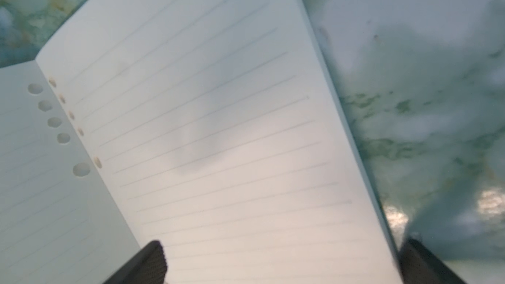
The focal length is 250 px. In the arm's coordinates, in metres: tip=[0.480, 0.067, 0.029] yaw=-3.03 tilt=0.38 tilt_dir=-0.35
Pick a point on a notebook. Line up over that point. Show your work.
Notebook: pixel (169, 129)
Going straight down, the gripper lands at: (288, 223)
Error right in the image ≈ -0.060 m
Error up in the image ≈ 0.035 m
Image right, in the arm's axes = (cos(yaw), sin(yaw)) = (cos(-3.03), sin(-3.03)) = (-0.994, -0.111)
Image up, in the arm's axes = (-sin(yaw), cos(yaw)) = (0.111, -0.994)
Move = error right × image right + error up × image up = -0.060 × (-0.994, -0.111) + 0.035 × (0.111, -0.994) = (0.064, -0.028) m
Goal = tip + move = (0.480, 0.067) + (0.064, -0.028) = (0.544, 0.039) m
Distance to move = √(0.064² + (-0.028)²) = 0.070 m
Lined up to begin with (within 0.02 m)? 0.070 ≥ 0.02, so no
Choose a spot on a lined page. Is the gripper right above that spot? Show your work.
Lined page: pixel (186, 69)
Going straight down, the gripper lands at: (288, 223)
Error right in the image ≈ -0.046 m
Error up in the image ≈ 0.063 m
Image right, in the arm's axes = (cos(yaw), sin(yaw)) = (cos(-3.03), sin(-3.03)) = (-0.994, -0.111)
Image up, in the arm's axes = (-sin(yaw), cos(yaw)) = (0.111, -0.994)
Move = error right × image right + error up × image up = -0.046 × (-0.994, -0.111) + 0.063 × (0.111, -0.994) = (0.053, -0.058) m
Goal = tip + move = (0.480, 0.067) + (0.053, -0.058) = (0.533, 0.009) m
Distance to move = √(0.053² + (-0.058)²) = 0.079 m
Lined up (within 0.02 m)? 0.079 ≥ 0.02, so no
